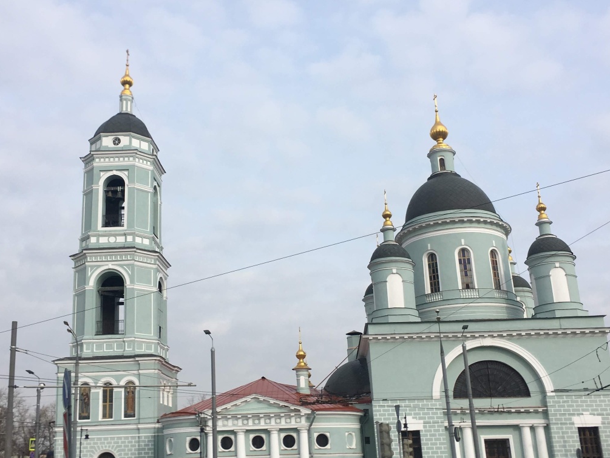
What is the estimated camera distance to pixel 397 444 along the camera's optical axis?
35161 millimetres

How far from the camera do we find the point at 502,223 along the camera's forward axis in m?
42.0

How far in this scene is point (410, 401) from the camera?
35.5m

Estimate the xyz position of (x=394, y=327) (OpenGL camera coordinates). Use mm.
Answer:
(4638, -5077, -36599)

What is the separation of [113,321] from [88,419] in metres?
5.93

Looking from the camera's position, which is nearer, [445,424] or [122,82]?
[445,424]

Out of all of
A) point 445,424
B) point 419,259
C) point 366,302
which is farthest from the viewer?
point 366,302

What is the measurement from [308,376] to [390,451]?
94.2ft

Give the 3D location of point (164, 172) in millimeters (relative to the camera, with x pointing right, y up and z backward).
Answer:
(-9421, 3784, -47147)

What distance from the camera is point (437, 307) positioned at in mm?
39831

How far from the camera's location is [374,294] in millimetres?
39763

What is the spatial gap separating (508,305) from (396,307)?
6794 mm

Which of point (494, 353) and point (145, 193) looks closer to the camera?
point (494, 353)

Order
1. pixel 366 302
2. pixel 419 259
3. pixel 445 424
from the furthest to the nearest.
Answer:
pixel 366 302, pixel 419 259, pixel 445 424

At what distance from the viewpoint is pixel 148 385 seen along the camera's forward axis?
40.2 metres

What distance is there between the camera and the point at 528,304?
5529 centimetres

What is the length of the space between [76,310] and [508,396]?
2479 centimetres

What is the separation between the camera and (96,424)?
39409mm

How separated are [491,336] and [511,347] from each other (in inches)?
44.8

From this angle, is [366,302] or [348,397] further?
[366,302]

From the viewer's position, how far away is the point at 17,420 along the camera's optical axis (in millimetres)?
75906

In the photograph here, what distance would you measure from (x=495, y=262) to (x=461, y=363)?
7.30 metres

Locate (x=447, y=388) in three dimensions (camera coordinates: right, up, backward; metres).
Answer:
(5.93, -6.63, -29.44)
